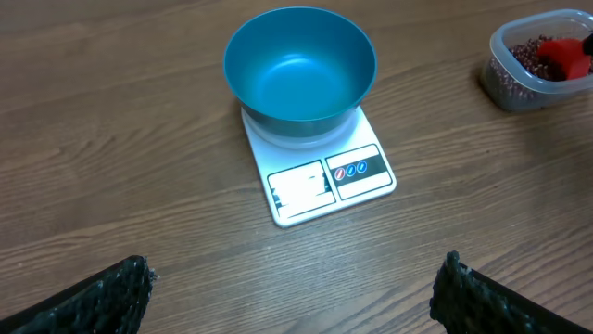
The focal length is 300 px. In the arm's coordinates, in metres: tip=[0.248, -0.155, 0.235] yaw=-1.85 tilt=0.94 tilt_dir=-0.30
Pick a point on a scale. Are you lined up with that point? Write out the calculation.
Scale: at (321, 139)
Spot straight below the gripper: (289, 310)
Offset right in the image ≈ 0.033 m
Offset up in the image ≈ 0.180 m
Image right, in the arm's axes = (cos(yaw), sin(yaw)) = (cos(-1.85), sin(-1.85)) = (-0.276, -0.961)
Image up, in the arm's axes = (-sin(yaw), cos(yaw)) = (0.961, -0.276)
Move = offset right × image right + offset up × image up = 0.033 × (-0.276, -0.961) + 0.180 × (0.961, -0.276) = (0.164, -0.081) m
New position = tip + move = (0.248, -0.155) + (0.164, -0.081) = (0.412, -0.236) m
Length of the move = √(0.164² + (-0.081)²) = 0.183 m
Lined up (within 0.02 m)? 0.183 ≥ 0.02, so no
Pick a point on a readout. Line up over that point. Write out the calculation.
Readout: at (301, 188)
Spot straight below the gripper: (289, 310)
Offset right in the image ≈ 0.011 m
Offset up in the image ≈ 0.127 m
Image right, in the arm's axes = (cos(yaw), sin(yaw)) = (cos(-1.85), sin(-1.85)) = (-0.276, -0.961)
Image up, in the arm's axes = (-sin(yaw), cos(yaw)) = (0.961, -0.276)
Move = offset right × image right + offset up × image up = 0.011 × (-0.276, -0.961) + 0.127 × (0.961, -0.276) = (0.119, -0.046) m
New position = tip + move = (0.248, -0.155) + (0.119, -0.046) = (0.367, -0.201) m
Length of the move = √(0.119² + (-0.046)²) = 0.128 m
Lined up before the move (within 0.02 m)? 0.128 ≥ 0.02, so no
